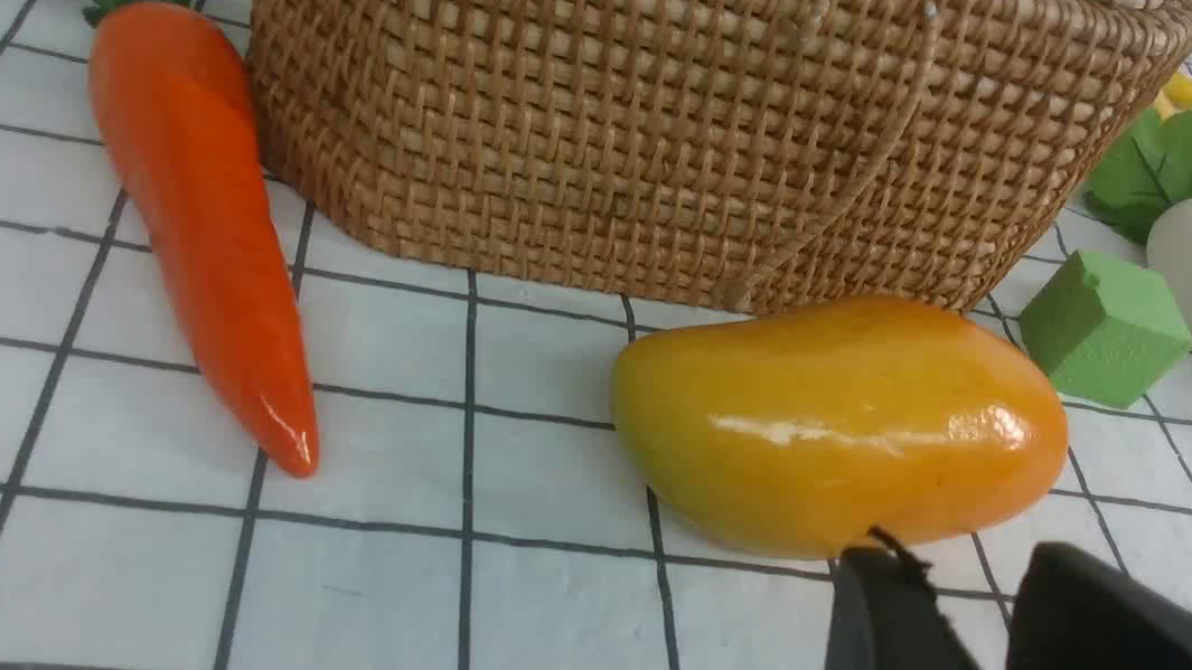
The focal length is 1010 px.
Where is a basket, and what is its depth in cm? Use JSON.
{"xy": [698, 116], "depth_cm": 26.5}
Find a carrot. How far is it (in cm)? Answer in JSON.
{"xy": [206, 238], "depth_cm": 26.1}
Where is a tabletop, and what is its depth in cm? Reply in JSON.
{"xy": [16, 396], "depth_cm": 23.7}
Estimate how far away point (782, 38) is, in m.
0.246
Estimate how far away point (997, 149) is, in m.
0.273
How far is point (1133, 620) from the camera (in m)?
0.098
